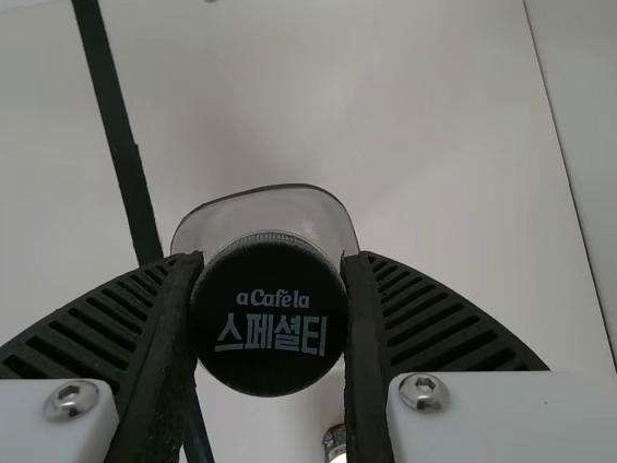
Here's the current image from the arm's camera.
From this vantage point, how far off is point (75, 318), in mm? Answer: 85 mm.
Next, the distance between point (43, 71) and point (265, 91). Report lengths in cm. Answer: 15.9 cm.
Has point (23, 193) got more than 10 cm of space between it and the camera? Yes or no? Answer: Yes.
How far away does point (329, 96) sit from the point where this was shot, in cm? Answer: 31.0 cm.
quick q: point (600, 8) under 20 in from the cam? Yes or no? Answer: Yes.
